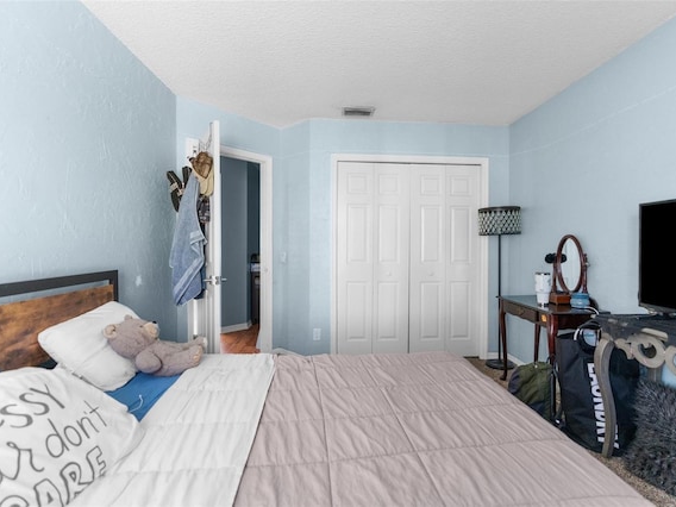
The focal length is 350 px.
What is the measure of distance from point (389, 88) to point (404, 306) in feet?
6.87

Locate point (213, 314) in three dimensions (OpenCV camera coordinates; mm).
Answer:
(-890, 440, 2521)

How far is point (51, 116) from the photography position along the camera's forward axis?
168 cm

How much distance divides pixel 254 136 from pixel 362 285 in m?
1.89

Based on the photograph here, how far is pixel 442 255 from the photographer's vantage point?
11.9 feet

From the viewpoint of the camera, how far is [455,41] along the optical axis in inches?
83.4

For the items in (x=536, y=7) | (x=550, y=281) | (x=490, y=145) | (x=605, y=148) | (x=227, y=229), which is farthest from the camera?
(x=227, y=229)

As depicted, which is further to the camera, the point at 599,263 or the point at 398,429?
the point at 599,263

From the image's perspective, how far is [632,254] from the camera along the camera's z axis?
7.02 feet

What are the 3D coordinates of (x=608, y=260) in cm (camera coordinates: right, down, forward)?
(188, 4, 232)

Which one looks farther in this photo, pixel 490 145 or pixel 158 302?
pixel 490 145

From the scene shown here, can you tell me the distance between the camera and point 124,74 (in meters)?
2.27

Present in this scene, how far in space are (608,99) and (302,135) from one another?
2578 mm

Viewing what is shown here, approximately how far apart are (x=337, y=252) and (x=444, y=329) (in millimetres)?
1404

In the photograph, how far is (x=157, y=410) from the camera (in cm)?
132

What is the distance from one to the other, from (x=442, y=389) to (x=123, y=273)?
6.72 feet

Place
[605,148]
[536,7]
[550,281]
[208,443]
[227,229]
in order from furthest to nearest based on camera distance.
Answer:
[227,229]
[550,281]
[605,148]
[536,7]
[208,443]

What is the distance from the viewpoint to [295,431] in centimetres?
118

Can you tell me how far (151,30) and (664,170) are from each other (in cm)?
313

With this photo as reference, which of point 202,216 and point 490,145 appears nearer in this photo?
point 202,216

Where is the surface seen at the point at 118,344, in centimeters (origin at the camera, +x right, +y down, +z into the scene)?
(-100, 41, 162)

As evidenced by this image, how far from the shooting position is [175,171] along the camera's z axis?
9.87 feet

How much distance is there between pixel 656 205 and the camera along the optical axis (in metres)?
1.81
